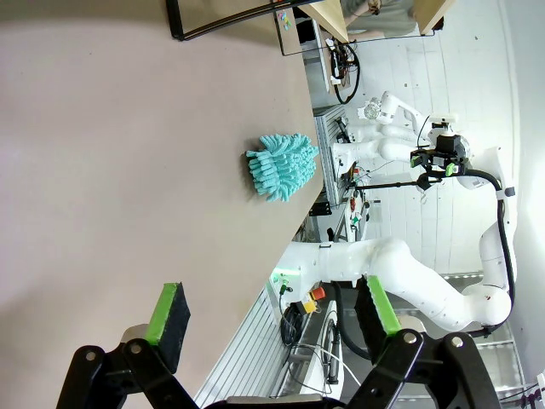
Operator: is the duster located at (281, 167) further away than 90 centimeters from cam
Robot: no
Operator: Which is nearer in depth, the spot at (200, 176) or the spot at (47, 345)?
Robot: the spot at (47, 345)
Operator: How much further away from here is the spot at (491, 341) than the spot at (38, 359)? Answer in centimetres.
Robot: 233.9 centimeters
